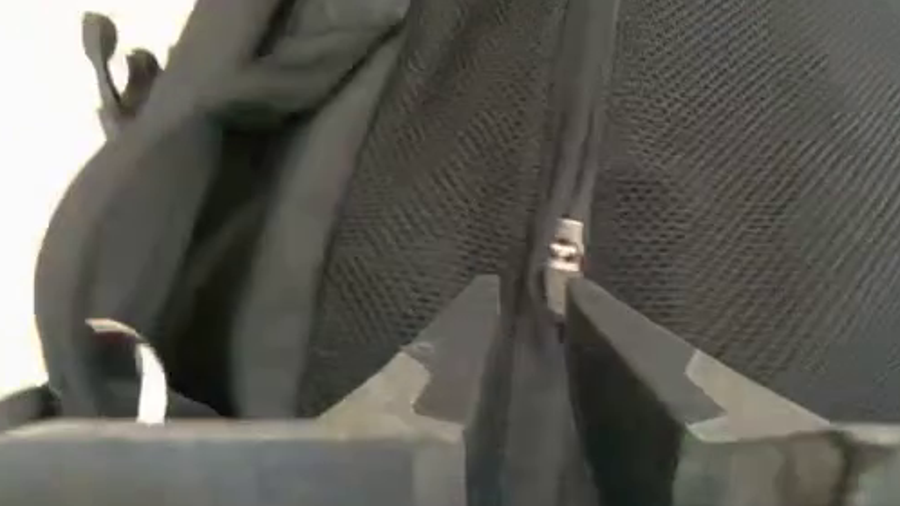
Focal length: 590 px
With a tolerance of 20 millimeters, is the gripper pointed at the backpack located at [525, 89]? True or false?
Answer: False.
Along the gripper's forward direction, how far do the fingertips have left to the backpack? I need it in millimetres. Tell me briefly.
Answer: Roughly 49 millimeters.
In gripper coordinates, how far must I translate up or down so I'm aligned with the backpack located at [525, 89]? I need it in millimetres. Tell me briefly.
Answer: Shift 32 millimeters up.
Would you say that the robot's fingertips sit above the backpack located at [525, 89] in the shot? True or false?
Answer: False.
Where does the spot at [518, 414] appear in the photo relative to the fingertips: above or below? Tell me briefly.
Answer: The spot at [518, 414] appears below the fingertips in the photo.
